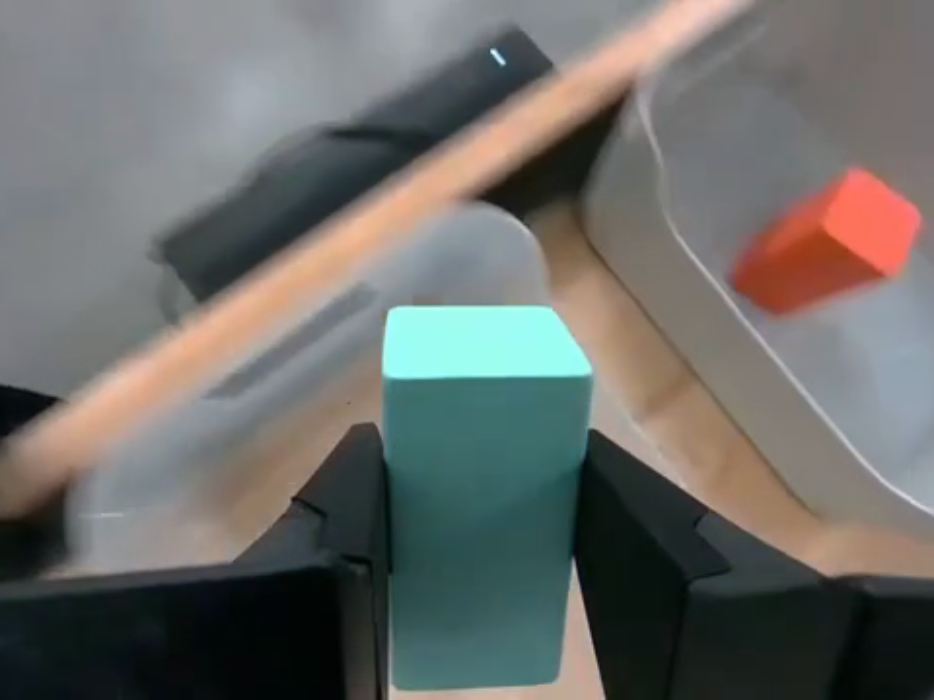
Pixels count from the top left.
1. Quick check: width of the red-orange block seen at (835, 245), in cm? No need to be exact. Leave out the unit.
4
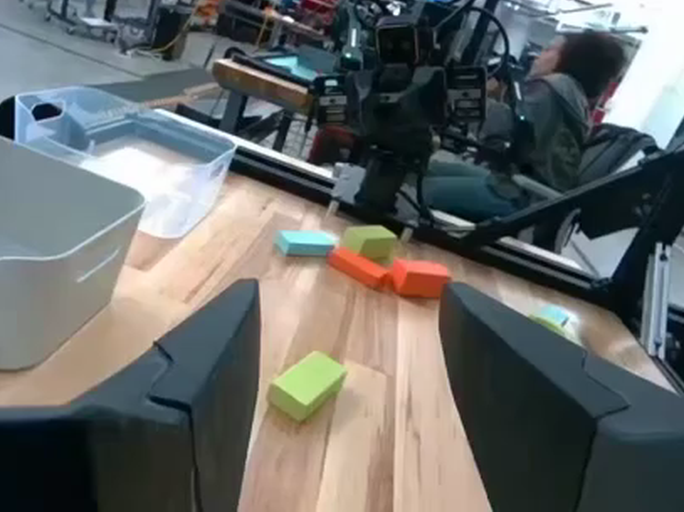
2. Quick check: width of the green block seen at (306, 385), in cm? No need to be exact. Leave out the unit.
3
